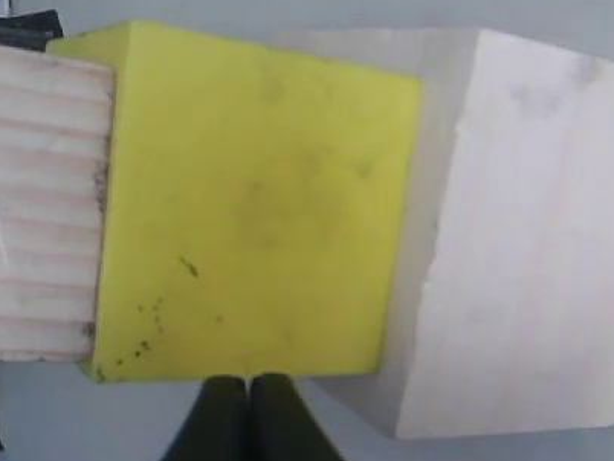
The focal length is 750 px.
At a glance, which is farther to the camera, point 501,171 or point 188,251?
point 501,171

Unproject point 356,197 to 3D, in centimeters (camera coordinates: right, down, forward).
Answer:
(0.9, -0.6, 14.5)

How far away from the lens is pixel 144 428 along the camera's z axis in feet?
1.542

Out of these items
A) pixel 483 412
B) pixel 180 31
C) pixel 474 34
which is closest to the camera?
pixel 180 31

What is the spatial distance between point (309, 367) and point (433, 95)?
0.058 metres

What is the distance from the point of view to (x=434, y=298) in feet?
0.497

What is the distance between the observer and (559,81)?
15.4 cm

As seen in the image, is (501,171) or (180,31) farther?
(501,171)

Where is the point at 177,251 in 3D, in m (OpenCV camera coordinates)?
(-0.022, 0.004, 0.129)

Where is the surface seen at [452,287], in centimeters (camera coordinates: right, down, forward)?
(2.9, 1.1, 15.3)

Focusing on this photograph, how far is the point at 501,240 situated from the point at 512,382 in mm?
34

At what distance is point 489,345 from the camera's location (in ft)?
0.534

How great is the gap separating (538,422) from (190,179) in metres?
0.102

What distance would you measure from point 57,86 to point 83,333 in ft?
0.137

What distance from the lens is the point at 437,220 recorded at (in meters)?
0.147

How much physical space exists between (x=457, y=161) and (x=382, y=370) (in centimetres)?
4.5

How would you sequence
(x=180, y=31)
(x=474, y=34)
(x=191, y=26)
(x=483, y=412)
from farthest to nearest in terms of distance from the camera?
(x=191, y=26), (x=483, y=412), (x=474, y=34), (x=180, y=31)

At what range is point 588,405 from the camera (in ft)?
0.608

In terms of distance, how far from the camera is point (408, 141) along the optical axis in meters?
0.148

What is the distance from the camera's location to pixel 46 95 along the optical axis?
0.379 feet

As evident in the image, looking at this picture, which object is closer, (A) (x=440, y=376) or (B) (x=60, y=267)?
(B) (x=60, y=267)

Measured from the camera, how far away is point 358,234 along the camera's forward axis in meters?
0.148
